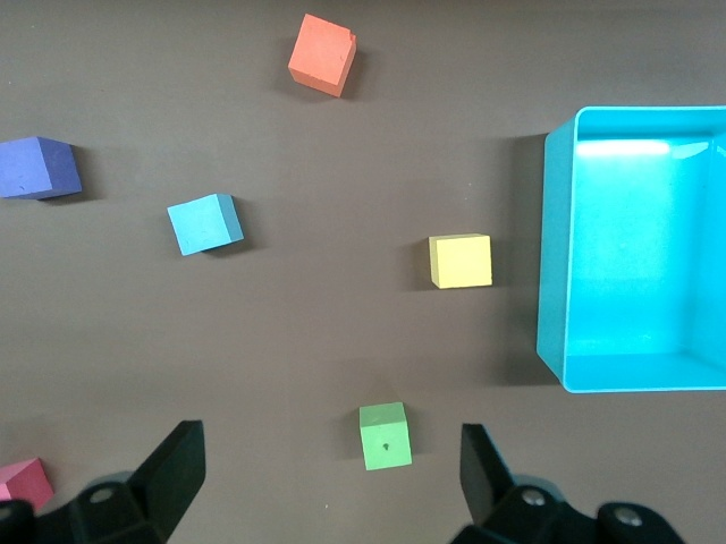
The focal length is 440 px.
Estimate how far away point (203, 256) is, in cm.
57.8
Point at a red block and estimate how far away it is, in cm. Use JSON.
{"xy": [24, 481], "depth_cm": 57.5}
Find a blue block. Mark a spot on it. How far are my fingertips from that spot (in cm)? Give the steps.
Where the fingertips would meet: pixel (336, 433), depth ≈ 16.4 cm
Blue block: pixel (205, 223), depth ≈ 51.3 cm
Ahead = object depth - fingertip depth = 51.3 - 16.4 = 34.9 cm
Right of the fingertips ≈ -17.7 cm
Down from the fingertips ≈ -11.8 cm
Total distance = √(ahead² + right² + down²) = √(34.9² + (-17.7)² + (-11.8)²) = 40.9 cm
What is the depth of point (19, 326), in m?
0.586
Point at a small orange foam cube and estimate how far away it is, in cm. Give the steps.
Pixel: (323, 51)
Edge pixels: (312, 87), (333, 24)
Size in the image = √((333 - 312)² + (87 - 24)²) = 66 px
Real size ≈ 7.2 cm
Distance = focal length · real size / size in the image = 440 · 7.2 / 66 = 48.0 cm
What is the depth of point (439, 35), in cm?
54.3
